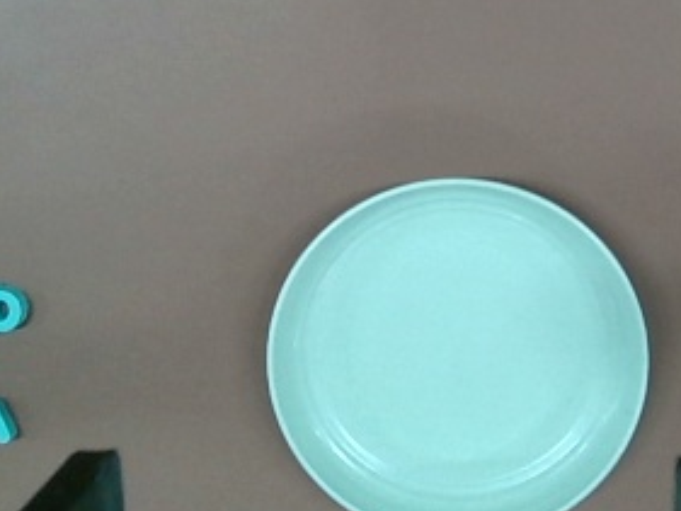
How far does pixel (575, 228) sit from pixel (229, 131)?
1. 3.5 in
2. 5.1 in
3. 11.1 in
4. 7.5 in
4.
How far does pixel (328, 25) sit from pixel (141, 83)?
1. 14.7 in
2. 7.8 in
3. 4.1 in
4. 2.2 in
3.
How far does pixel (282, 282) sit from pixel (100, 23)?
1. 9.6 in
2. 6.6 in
2.
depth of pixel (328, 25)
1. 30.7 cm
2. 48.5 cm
2.
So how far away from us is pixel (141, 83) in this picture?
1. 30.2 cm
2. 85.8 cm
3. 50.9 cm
3.
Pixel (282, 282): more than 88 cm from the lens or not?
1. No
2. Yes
1.
